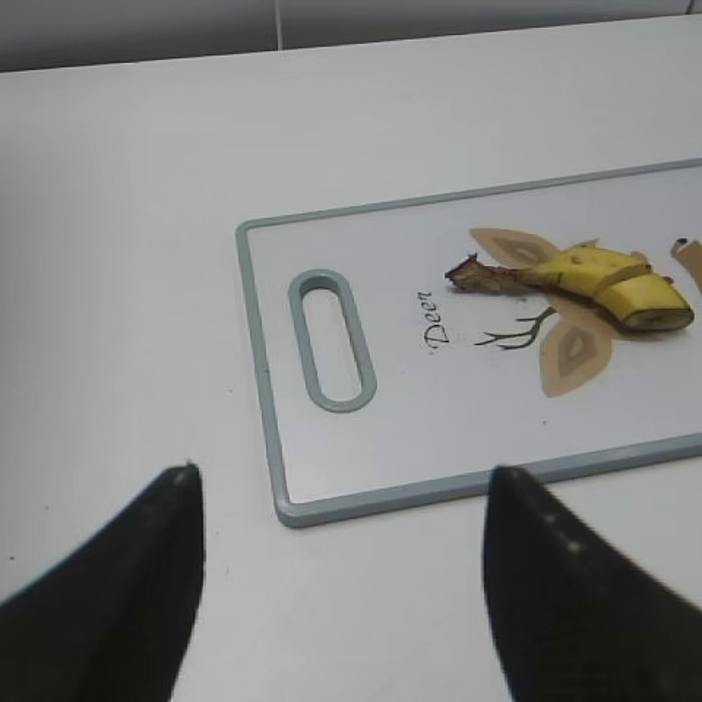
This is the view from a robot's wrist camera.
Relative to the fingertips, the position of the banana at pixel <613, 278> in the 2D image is higher.
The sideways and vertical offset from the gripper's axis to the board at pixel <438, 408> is 0.056 m to the right and 0.109 m down.
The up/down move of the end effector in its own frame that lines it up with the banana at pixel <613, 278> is 0.049 m down.
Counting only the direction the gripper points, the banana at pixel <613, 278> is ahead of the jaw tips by 0.309 m.
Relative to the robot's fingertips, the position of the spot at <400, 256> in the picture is higher.
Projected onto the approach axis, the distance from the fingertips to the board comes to 0.258 m.
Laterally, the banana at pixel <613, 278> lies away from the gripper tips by 0.163 m to the right.
